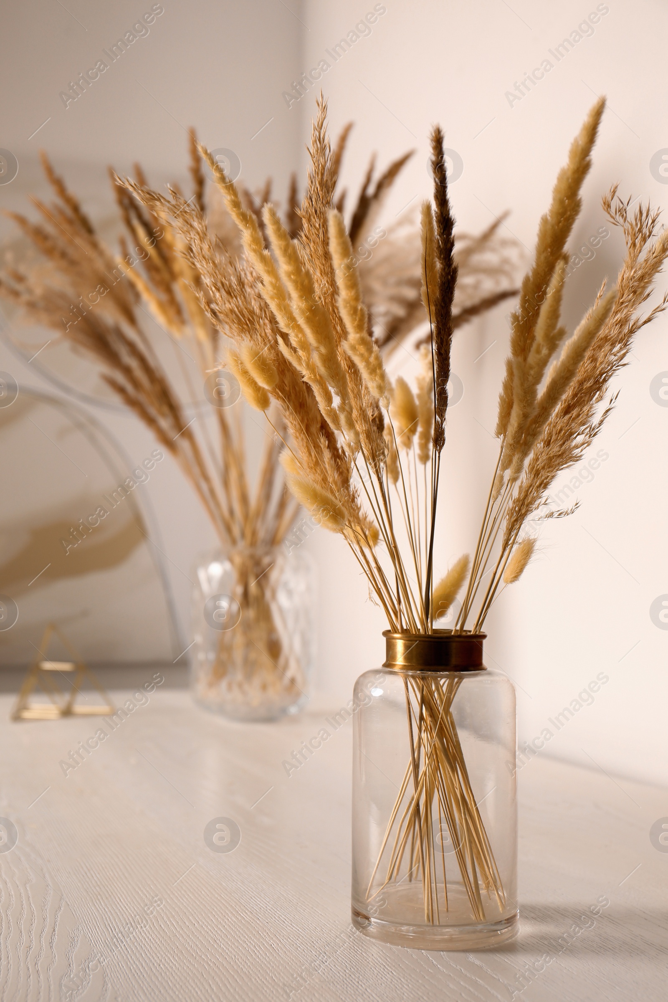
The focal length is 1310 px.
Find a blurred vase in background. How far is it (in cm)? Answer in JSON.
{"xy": [252, 631], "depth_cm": 151.4}
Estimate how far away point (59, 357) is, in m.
1.855
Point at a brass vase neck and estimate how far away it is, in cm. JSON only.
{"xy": [433, 651], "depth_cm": 78.8}
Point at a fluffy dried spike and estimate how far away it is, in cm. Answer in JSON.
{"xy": [548, 249], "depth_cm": 82.2}
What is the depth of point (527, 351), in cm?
82.1
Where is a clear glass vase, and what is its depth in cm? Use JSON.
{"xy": [436, 795], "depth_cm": 79.5}
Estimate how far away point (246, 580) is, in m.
1.523
